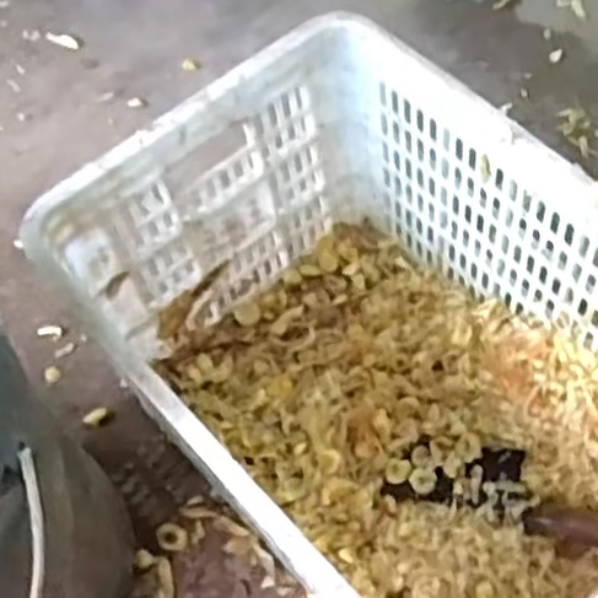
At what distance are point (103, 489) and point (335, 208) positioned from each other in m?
0.405

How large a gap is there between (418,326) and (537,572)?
0.975 feet

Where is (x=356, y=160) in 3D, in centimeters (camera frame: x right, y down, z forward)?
(6.4, -14.6, 91.2)

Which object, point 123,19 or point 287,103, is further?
point 123,19

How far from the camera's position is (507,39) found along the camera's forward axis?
3.810 ft

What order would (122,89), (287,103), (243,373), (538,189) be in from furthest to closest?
(122,89) → (243,373) → (287,103) → (538,189)

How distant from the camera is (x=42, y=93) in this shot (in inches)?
47.11

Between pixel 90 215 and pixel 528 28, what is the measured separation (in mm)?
725

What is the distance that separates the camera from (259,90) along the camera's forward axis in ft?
2.511

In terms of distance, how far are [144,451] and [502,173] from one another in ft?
1.526

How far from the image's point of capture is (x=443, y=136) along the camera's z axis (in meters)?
0.760

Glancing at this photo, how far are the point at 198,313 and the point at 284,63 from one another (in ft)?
0.914

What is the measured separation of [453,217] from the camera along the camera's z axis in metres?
0.831

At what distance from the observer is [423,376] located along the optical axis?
0.822 m

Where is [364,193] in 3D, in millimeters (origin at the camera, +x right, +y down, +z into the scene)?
(75, -117, 953)

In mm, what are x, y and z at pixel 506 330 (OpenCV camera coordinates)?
(207, 31, 811)

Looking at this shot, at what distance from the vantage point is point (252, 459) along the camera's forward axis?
82.6cm

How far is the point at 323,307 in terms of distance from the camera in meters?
0.927

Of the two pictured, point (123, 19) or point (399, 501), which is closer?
point (399, 501)

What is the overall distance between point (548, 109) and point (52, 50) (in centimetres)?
67.7

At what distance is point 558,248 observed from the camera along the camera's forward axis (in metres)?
0.714

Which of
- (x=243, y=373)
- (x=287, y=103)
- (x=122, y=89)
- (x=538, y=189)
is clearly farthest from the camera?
(x=122, y=89)

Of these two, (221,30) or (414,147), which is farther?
(221,30)
